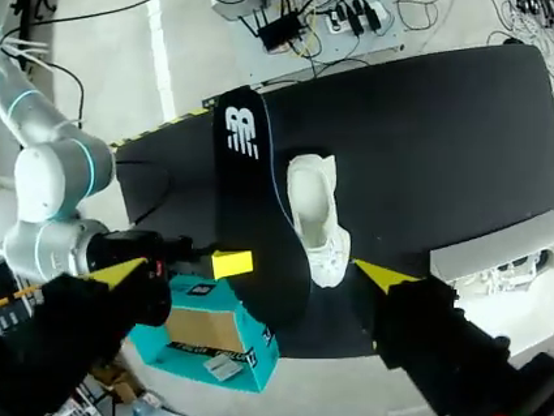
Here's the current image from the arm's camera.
For this image, is the camera closer to the shoe near [317, 214] or not, when compared with the insole near [241, 162]?
No.

the depth at the surface at [292, 374]?
Approximately 178.7 cm.

Hey, which is nearer the camera, the surface at [48, 230] or the surface at [213, 90]?
The surface at [48, 230].

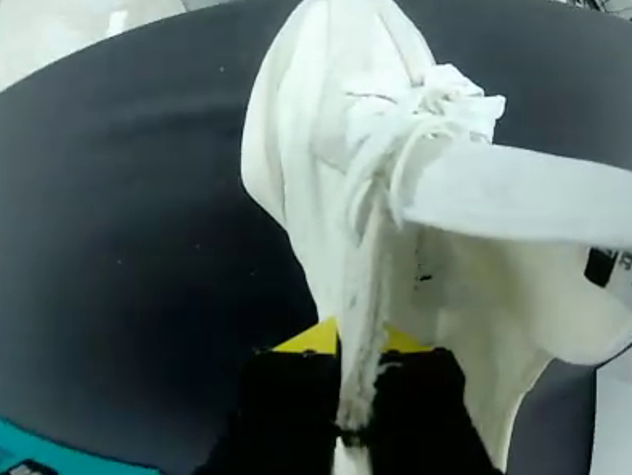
the depth at the surface at [187, 160]?
Approximately 24.3 cm.

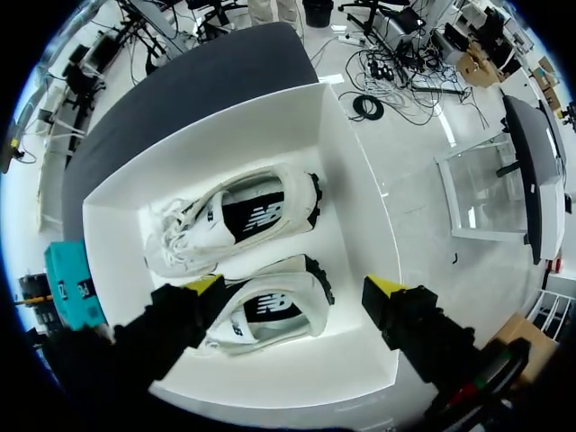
the depth at the shoebox near [353, 207]?
Approximately 19.0 cm.

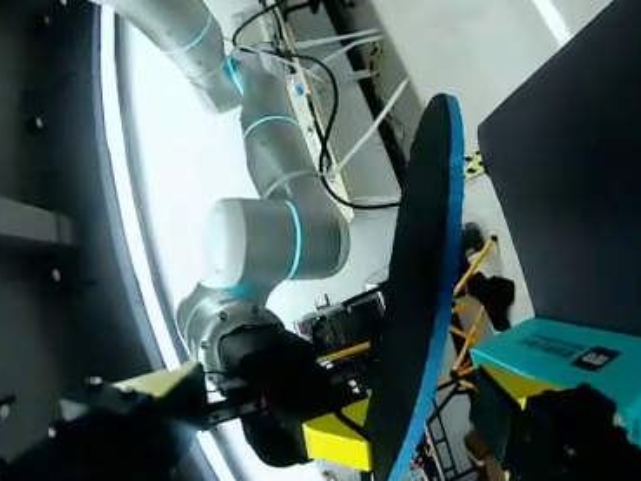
the depth at the surface at [339, 467]?
Approximately 305.2 cm.

